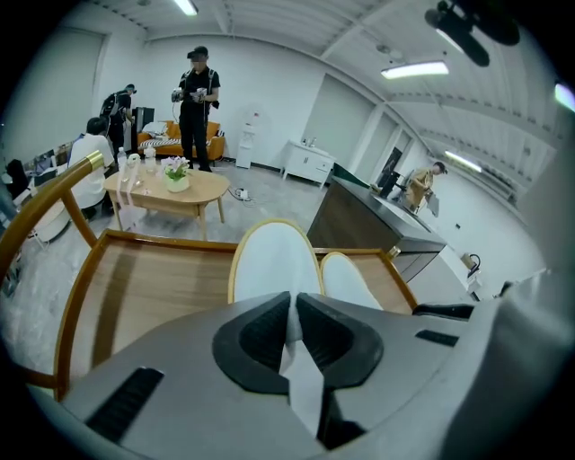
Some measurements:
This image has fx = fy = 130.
Between pixel (226,164) and pixel (243,207), which is at greater depth?

Pixel (226,164).

how far apart pixel (414,234) and pixel (225,296)

23.1 inches.

Depth of the dark counter at (359,216) from the viewer?

19.6 inches.

